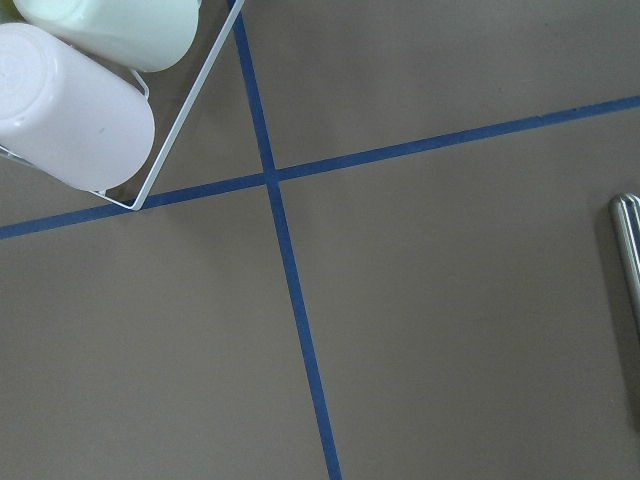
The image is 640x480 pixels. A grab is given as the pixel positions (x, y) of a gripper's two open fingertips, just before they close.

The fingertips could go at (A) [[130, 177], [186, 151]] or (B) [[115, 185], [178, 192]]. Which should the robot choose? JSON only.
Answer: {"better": "B", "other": "blocked"}

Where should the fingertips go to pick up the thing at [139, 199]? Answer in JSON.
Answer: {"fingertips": [[131, 166], [178, 179]]}

